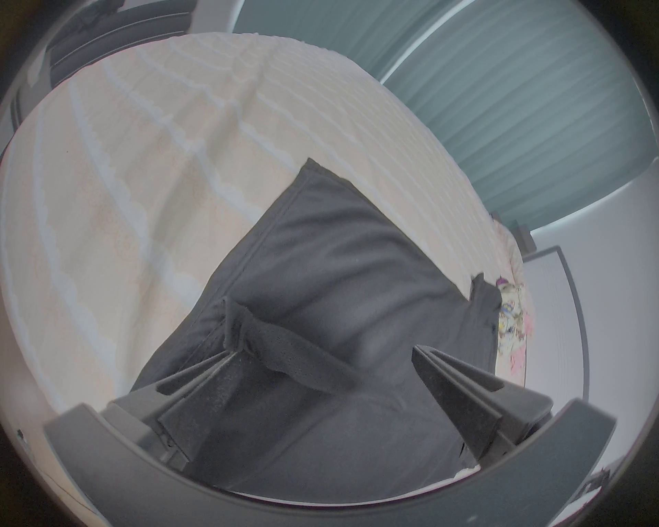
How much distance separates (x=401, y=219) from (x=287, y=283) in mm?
200

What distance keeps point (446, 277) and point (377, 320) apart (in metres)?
0.18

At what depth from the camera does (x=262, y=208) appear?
143mm

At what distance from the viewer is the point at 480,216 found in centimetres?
67.5

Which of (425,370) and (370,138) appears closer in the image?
(425,370)

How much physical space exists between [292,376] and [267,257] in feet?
0.29

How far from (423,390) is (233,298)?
0.734 ft

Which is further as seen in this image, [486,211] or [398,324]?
[486,211]

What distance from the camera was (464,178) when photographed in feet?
2.64

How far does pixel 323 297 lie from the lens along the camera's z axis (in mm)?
142

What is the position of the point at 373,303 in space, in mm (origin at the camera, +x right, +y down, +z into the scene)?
(43, 38, 168)

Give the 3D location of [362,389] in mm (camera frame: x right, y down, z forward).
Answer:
(29, 108, 133)

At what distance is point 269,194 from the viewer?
151 mm

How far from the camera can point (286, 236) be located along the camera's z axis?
0.470 ft

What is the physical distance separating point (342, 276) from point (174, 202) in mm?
148

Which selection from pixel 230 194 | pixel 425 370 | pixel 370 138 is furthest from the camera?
pixel 370 138

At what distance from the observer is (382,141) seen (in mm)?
324

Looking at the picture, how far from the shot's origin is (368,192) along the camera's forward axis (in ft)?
0.75

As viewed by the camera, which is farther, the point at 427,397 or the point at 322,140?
the point at 322,140

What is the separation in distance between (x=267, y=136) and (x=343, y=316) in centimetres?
20.8

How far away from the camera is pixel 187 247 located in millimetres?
105

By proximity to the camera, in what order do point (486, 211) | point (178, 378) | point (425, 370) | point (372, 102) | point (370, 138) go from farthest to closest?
point (486, 211)
point (372, 102)
point (370, 138)
point (425, 370)
point (178, 378)

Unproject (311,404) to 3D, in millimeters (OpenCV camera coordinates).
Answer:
(-12, 102, 108)
